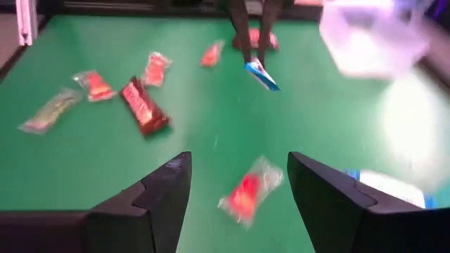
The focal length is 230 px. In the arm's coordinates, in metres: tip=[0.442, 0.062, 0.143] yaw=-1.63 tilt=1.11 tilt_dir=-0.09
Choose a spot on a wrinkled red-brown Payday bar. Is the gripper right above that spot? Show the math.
Wrinkled red-brown Payday bar: at (152, 119)
Going straight down, the gripper lands at: (224, 249)
Gap right in the picture: about -0.093 m
Gap up in the picture: about 0.140 m
Picture right, in the arm's axes = (cos(yaw), sin(yaw)) = (cos(-1.63), sin(-1.63)) = (-0.059, -0.998)
Picture up, in the arm's axes = (-sin(yaw), cos(yaw)) = (0.998, -0.059)
Move = gap right * picture right + gap up * picture up = -0.093 * (-0.059, -0.998) + 0.140 * (0.998, -0.059) = (0.145, 0.085) m
Goal = tip + move = (0.442, 0.062) + (0.145, 0.085) = (0.587, 0.147) m
Distance to move = sqrt(0.145^2 + 0.085^2) = 0.168 m
Lined up (within 0.02 m)? 0.168 >= 0.02, so no
